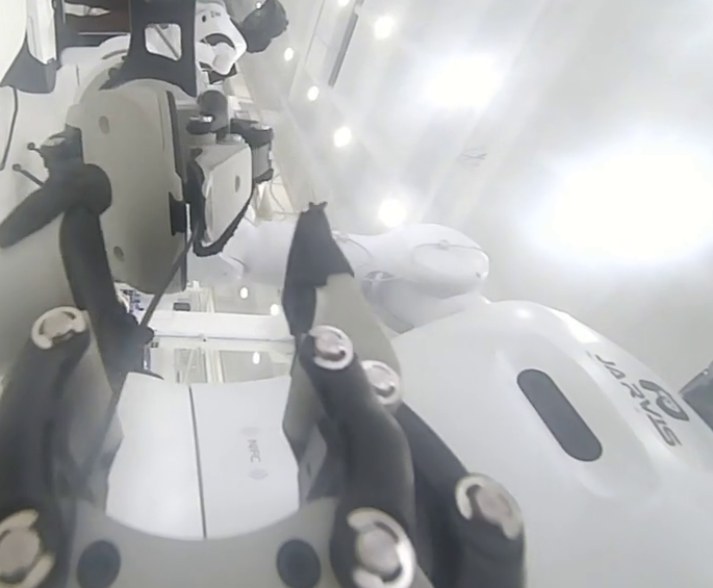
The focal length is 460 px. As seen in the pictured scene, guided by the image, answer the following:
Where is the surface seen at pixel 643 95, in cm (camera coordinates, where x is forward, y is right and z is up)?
(423.3, 206.2, 157.2)

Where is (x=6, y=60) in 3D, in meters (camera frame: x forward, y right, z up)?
(0.399, -0.379, 0.257)

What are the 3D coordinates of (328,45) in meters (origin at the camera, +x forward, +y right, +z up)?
(5.742, -0.365, 3.180)

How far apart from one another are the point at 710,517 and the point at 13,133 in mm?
3151

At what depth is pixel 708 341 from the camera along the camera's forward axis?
429.6 centimetres

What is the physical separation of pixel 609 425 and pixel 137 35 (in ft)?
1.301

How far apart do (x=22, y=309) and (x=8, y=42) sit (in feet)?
1.705

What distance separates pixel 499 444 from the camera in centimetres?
40.0

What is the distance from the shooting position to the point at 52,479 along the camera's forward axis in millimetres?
59

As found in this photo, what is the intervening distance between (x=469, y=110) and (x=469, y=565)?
16.973 ft

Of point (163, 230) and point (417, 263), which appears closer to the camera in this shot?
point (163, 230)

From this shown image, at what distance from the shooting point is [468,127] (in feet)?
15.955

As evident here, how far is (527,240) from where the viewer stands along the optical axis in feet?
16.028

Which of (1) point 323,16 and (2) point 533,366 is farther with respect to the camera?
(1) point 323,16

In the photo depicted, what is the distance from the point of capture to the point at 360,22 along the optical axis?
17.697 ft

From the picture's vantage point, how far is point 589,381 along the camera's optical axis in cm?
42.2

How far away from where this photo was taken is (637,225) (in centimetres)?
446.8

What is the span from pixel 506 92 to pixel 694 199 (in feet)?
5.213

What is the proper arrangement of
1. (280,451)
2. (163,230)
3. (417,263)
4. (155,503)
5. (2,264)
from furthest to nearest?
(417,263)
(280,451)
(155,503)
(163,230)
(2,264)

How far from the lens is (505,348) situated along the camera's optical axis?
1.470ft

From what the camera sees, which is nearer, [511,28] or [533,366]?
[533,366]

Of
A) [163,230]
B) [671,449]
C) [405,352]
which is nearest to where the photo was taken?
[163,230]

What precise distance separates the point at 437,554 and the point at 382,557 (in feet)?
0.052
